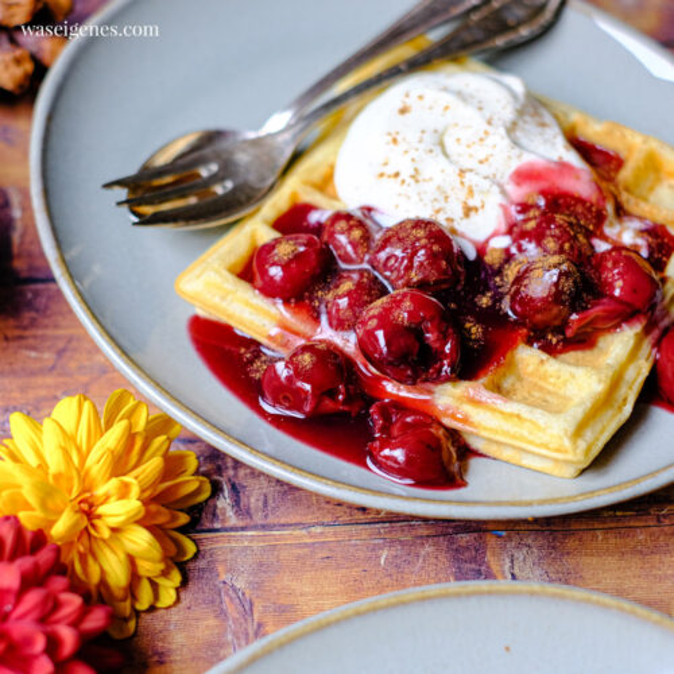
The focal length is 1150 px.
<question>the red cherry @ (409,337) how wide
(in metres) No need to be exact. Tell me briefly.</question>
<answer>Looks like 0.02 m.</answer>
<question>the whipped cream dollop how wide
(in metres) No need to be exact. Tell me briefly.</question>
<answer>Maybe 0.05 m.</answer>
<question>distance from camera to the red cherry @ (409,337), in metres? No need to be exact. Tell me briefly.</question>
<answer>It's 0.23 m away.</answer>
